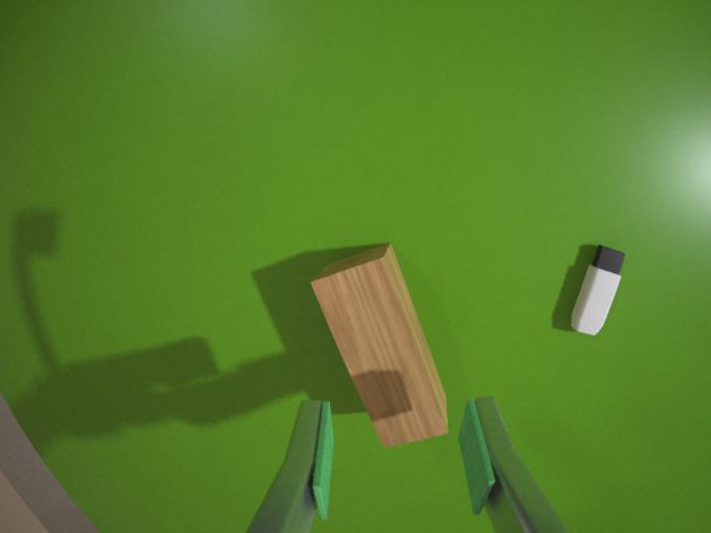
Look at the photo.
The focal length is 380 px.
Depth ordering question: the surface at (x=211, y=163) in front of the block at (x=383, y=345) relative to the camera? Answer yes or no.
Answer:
No
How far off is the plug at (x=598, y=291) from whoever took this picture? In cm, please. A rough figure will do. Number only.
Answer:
16
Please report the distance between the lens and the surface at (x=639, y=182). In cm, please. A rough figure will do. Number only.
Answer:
16
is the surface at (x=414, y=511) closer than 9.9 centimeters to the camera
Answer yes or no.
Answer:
No
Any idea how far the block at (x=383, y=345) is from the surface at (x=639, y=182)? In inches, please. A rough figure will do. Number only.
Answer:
6
